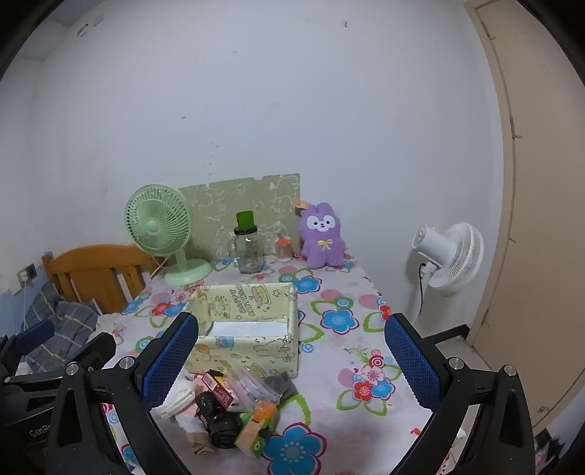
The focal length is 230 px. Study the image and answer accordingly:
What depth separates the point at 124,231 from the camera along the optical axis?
0.743 metres

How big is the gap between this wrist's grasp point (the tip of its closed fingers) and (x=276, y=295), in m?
0.301

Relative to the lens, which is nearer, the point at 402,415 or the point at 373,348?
the point at 402,415

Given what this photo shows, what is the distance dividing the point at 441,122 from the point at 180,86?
1.017m

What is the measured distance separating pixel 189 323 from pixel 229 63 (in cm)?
83.9

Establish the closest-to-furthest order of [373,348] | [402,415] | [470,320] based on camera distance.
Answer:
[402,415] < [373,348] < [470,320]

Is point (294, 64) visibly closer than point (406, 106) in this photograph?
Yes

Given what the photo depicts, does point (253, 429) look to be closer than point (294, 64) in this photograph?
Yes

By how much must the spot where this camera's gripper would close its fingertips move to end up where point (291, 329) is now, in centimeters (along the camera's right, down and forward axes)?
(-0.1, 7.2, 17.0)

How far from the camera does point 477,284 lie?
956mm

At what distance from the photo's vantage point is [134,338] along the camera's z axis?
0.403 m

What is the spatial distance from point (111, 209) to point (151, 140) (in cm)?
33.7

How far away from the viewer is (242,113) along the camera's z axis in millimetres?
639

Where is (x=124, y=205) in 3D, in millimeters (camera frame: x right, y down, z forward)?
(-663, -178, 708)

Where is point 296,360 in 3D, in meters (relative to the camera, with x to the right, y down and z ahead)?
(0.008, 0.162, 0.305)

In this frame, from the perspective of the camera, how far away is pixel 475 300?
99.7 cm

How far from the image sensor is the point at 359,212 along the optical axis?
787 millimetres

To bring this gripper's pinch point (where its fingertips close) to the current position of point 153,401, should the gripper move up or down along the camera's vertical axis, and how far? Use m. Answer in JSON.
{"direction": "down", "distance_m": 0.018}

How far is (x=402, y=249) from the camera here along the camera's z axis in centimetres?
84.9

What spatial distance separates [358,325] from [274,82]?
76.5 cm

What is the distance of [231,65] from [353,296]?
32.77 inches

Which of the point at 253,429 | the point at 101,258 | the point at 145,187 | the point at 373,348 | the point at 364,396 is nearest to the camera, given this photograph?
the point at 253,429

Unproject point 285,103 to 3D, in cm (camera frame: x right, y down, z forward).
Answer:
(-1.9, -48.7, 63.6)

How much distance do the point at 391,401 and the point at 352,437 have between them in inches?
3.23

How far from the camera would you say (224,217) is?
765mm

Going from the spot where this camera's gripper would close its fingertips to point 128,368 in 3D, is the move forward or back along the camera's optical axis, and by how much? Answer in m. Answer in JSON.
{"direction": "back", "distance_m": 0.072}

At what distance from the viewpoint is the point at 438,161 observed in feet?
2.370
